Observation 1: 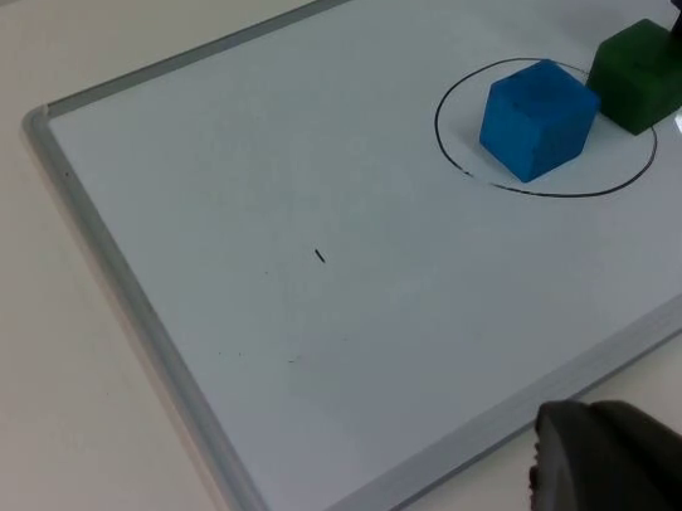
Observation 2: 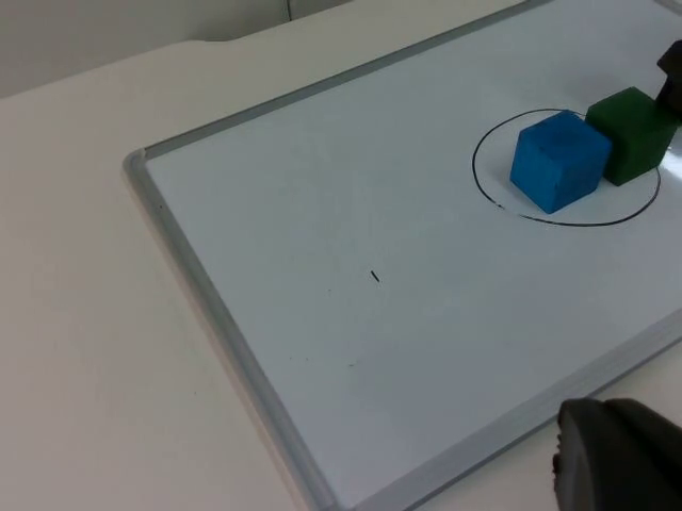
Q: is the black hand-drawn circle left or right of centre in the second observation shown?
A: right
